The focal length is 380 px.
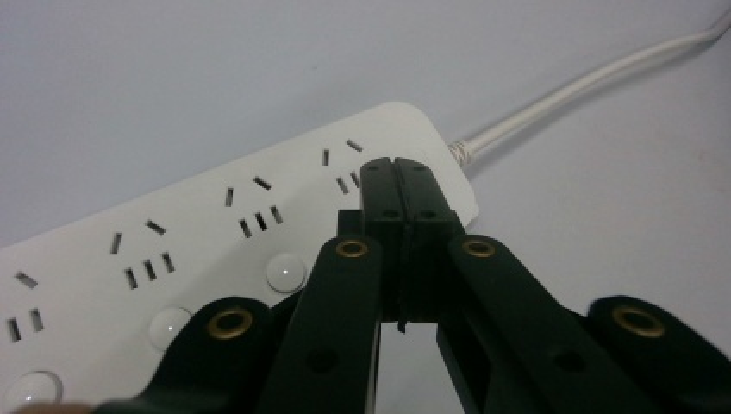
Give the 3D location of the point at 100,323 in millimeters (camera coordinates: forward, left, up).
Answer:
(125, 89, -39)

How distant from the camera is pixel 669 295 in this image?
0.201 metres

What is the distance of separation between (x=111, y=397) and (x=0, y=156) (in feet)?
0.426

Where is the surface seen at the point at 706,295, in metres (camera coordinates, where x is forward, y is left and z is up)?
(0.205, -0.187, -0.049)

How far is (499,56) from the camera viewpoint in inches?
9.47

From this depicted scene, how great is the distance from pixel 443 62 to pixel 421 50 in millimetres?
16

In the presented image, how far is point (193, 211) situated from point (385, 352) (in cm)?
10.1

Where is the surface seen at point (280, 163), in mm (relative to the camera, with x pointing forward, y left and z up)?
(156, 36, 18)

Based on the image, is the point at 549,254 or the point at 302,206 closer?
the point at 302,206

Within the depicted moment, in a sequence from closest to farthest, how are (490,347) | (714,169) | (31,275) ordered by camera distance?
(490,347) → (31,275) → (714,169)

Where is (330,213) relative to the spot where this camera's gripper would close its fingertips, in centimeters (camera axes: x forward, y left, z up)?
(4.1, 2.4, 0.0)

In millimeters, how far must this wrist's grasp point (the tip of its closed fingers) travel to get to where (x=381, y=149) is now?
62

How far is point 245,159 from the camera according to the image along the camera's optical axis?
15.3cm

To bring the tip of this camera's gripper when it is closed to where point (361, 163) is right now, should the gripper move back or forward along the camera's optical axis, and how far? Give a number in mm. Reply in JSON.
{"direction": "forward", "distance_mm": 51}

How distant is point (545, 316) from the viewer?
0.197 feet

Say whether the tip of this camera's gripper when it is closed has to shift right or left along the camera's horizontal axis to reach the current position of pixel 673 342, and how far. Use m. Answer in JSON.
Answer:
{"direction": "right", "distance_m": 0.037}

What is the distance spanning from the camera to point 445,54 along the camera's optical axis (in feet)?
0.767

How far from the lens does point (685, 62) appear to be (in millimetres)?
268

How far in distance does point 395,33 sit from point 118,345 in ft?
0.704

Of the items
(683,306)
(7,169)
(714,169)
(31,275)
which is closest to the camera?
(31,275)

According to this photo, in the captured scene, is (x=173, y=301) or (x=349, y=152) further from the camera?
(x=349, y=152)

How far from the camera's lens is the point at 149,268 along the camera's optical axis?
0.436 ft

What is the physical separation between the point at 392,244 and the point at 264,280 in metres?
0.071

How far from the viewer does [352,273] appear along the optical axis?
0.233 ft

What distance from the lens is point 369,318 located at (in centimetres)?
6.0

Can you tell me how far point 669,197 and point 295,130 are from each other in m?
0.225

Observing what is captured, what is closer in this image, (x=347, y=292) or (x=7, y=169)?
(x=347, y=292)
